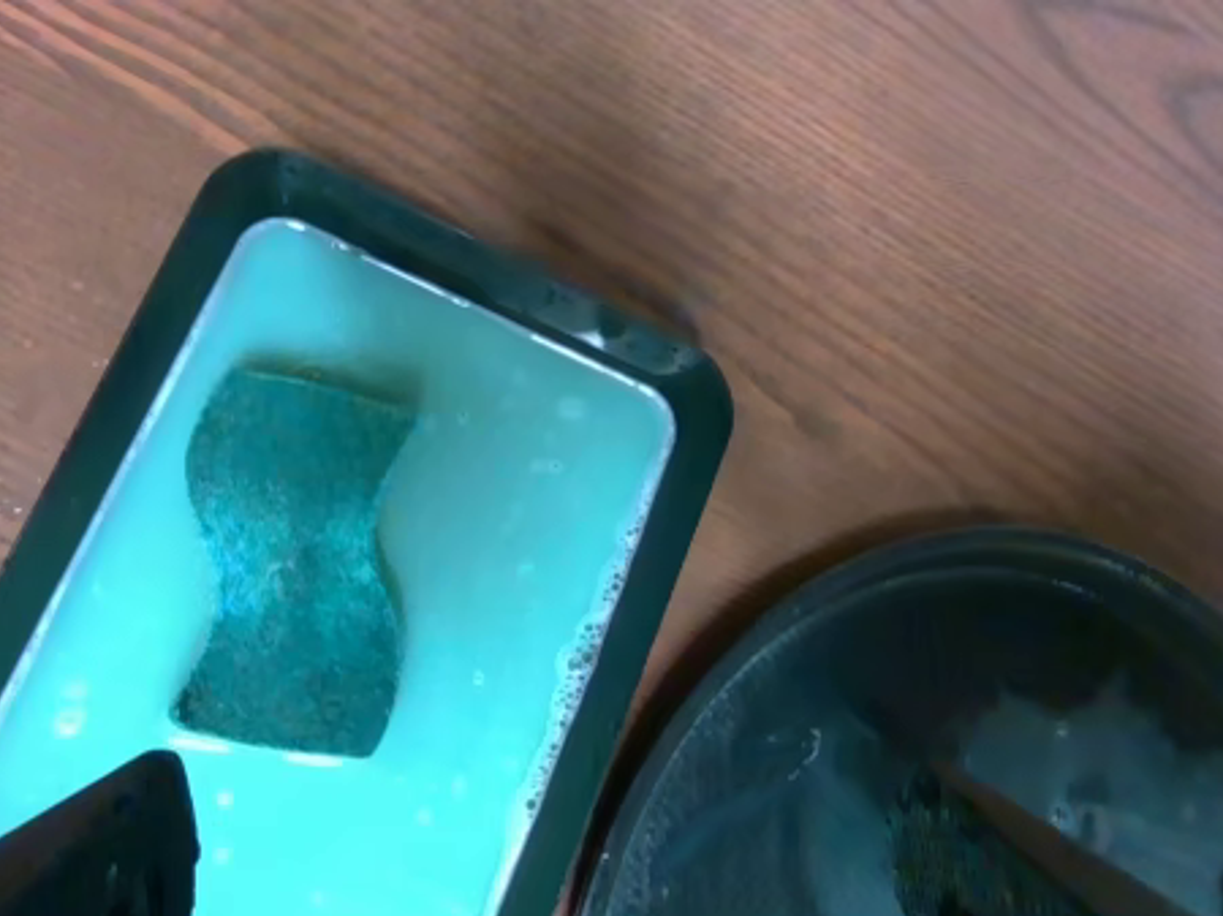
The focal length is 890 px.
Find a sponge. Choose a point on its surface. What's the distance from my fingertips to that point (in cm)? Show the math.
Where the fingertips would meet: at (535, 802), depth ~ 9.5 cm
Sponge: at (300, 566), depth ~ 27.6 cm
Ahead = object depth - fingertip depth = 27.6 - 9.5 = 18.1 cm
Right of the fingertips ~ -7.5 cm
Down from the fingertips ~ -1.0 cm
Total distance = sqrt(ahead**2 + right**2 + down**2) = sqrt(18.1**2 + (-7.5)**2 + (-1.0)**2) = 19.6 cm
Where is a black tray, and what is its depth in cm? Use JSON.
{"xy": [784, 762], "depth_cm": 33.0}
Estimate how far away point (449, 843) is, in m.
0.298
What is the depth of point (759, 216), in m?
0.361
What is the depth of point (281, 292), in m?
0.302
